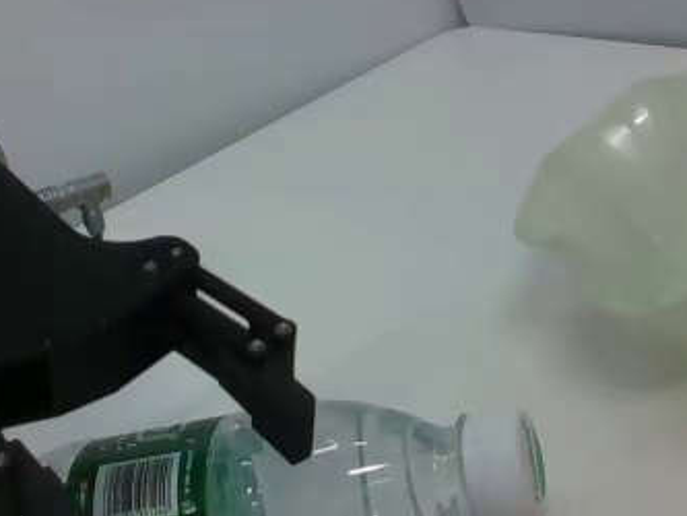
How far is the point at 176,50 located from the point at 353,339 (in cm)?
38.9

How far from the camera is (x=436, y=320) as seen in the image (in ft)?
1.774

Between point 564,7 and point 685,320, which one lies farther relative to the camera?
point 564,7

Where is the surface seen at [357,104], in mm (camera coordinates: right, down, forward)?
(10, -104, 851)

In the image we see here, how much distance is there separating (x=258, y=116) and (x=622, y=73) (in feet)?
0.945

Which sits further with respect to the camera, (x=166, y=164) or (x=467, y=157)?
(x=166, y=164)

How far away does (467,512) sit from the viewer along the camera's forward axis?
0.376m

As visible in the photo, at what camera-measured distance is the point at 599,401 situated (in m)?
0.446

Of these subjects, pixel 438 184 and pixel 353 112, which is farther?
pixel 353 112

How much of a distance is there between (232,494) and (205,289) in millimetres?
71

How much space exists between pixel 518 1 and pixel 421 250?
0.304 meters

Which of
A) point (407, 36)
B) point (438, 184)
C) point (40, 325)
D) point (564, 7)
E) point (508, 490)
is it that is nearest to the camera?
point (40, 325)

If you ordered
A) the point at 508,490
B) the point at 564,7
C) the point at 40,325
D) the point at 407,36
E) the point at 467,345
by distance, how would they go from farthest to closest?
the point at 407,36
the point at 564,7
the point at 467,345
the point at 508,490
the point at 40,325

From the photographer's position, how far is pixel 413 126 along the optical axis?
768mm

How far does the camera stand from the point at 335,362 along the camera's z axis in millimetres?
538

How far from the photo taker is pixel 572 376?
46.5cm

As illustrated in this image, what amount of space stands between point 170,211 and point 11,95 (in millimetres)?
149

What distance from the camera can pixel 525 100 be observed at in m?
0.740

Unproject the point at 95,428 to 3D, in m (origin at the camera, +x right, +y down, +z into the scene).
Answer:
(-0.113, 0.078, 0.562)

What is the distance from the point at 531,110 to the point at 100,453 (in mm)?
393

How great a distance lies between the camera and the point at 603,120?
0.524 m

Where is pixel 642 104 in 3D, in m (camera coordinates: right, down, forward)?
(0.123, -0.063, 0.528)

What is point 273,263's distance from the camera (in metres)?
0.658
